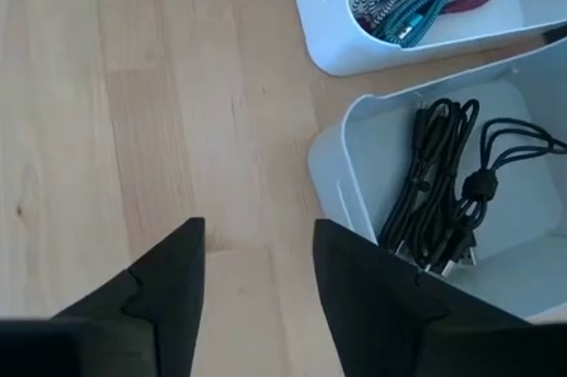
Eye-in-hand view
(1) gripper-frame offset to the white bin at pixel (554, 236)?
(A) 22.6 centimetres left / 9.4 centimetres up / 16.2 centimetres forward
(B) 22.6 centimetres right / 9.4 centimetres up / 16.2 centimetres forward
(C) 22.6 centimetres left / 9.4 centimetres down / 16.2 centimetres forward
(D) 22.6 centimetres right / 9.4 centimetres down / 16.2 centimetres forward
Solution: D
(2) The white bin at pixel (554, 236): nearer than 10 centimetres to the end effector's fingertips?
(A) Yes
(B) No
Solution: B
